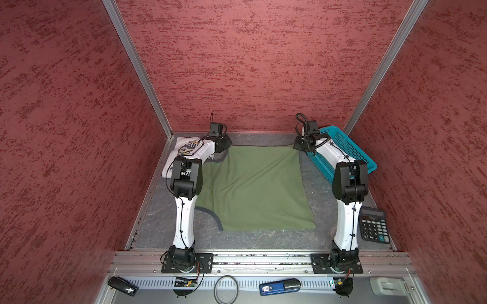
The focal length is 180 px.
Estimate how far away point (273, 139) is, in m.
1.218
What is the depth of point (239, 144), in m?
1.189
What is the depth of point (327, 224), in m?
0.876
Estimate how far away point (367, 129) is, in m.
1.058
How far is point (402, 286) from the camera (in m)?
0.684
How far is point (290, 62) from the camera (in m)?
0.899
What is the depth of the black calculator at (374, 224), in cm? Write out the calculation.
Actual span ≈ 15.2 cm
Edge pixels: (371, 208), (376, 241)
Span in pixels = sqrt((376 - 371)^2 + (241 - 208)^2) = 33 px
Depth = focal length * actual span / span in pixels = 180 * 15.2 / 33 = 82.9 cm
